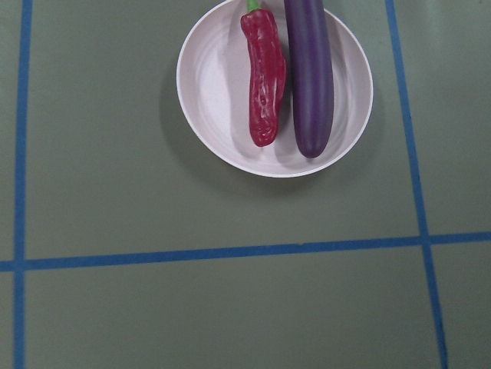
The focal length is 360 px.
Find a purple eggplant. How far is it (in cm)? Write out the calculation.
Position in the image: (312, 84)
Endpoints: (292, 79), (332, 76)
Size in the image = √((332 − 292)² + (79 − 76)²) = 40 px
Real size ≈ 3.9 cm
Depth = focal length × real size / size in the image = 360 × 3.9 / 40 = 35.1 cm
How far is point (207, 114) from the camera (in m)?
0.367
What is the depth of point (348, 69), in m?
0.385
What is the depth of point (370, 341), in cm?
35.3
